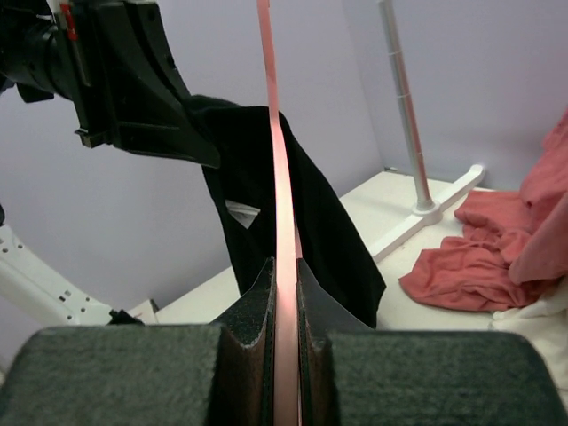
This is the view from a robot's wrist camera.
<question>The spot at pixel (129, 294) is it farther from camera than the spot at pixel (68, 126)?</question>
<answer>Yes.</answer>
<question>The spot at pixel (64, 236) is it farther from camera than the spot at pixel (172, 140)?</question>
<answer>Yes.</answer>
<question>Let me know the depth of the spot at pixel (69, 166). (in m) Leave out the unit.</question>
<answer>0.670</answer>
